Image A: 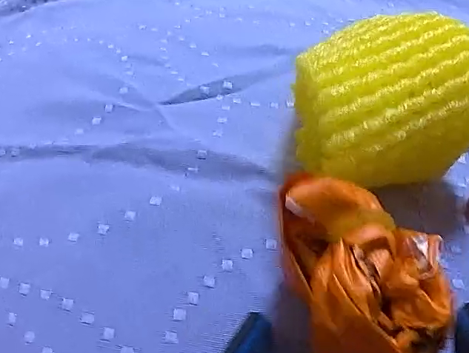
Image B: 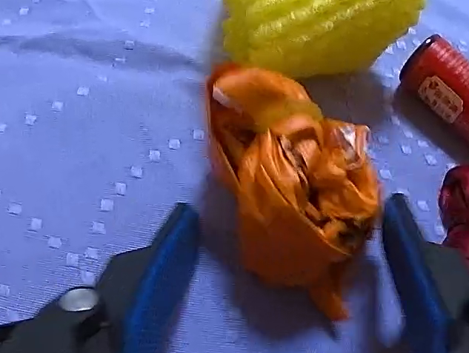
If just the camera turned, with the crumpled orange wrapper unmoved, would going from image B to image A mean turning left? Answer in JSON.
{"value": "yes"}

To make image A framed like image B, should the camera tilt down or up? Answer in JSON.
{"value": "down"}

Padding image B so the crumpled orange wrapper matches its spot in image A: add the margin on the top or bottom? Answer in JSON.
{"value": "top"}

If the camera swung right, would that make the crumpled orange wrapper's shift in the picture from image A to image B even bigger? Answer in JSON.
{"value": "yes"}

